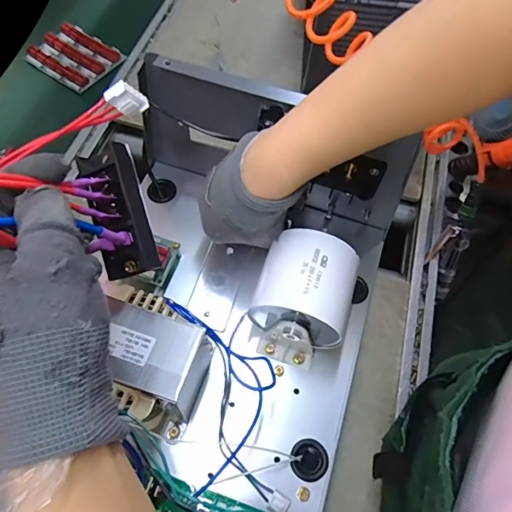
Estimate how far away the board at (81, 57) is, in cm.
89.3
